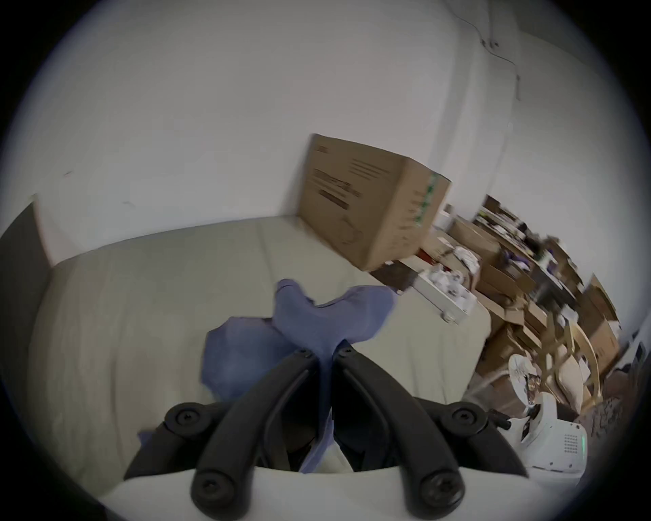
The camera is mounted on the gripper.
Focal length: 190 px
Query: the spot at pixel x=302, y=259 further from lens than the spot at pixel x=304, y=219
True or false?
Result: False.
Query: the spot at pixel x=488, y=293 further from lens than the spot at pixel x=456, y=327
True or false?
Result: True.
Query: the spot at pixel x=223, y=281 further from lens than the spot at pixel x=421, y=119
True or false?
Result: False.
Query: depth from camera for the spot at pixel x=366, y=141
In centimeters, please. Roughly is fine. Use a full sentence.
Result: The z-distance from the camera to the spot at pixel x=366, y=141 is 112cm.
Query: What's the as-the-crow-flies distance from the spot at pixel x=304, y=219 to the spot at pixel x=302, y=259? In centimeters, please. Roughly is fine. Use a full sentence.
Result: Taking depth into account, the spot at pixel x=304, y=219 and the spot at pixel x=302, y=259 are 39cm apart.
